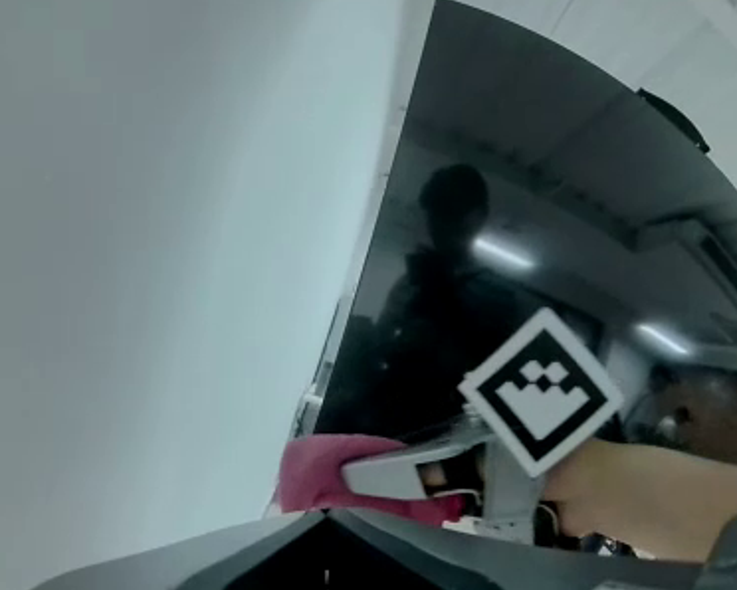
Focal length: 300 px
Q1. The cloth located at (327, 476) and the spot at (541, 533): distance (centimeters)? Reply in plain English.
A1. ~16.1 centimetres

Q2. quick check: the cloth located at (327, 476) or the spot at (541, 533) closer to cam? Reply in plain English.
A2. The spot at (541, 533) is closest.

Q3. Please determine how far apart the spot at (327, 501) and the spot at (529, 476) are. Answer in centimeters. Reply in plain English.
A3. Approximately 14.7 centimetres.

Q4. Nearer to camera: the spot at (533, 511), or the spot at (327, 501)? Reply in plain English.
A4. That would be the spot at (533, 511).

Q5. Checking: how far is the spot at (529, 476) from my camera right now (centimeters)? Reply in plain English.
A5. Approximately 14.3 centimetres.

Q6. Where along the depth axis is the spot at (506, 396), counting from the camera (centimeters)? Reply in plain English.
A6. Roughly 15.3 centimetres.

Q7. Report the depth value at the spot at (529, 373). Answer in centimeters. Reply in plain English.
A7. 15.3 centimetres from the camera.

